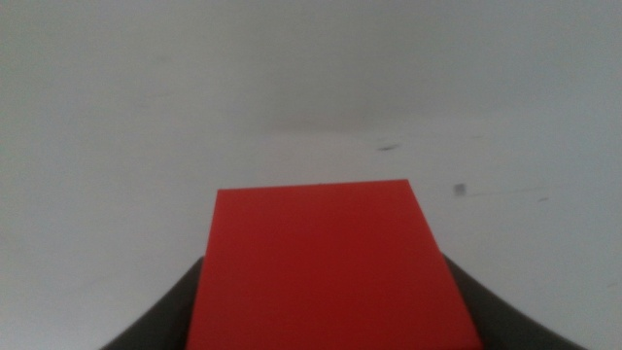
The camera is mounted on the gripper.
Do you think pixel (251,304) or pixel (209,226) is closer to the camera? pixel (251,304)
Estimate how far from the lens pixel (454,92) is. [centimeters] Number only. 17
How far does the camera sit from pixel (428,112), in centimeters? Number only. 17
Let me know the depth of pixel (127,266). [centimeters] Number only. 18
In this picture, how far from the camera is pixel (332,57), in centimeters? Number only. 16
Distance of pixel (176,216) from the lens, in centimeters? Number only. 18
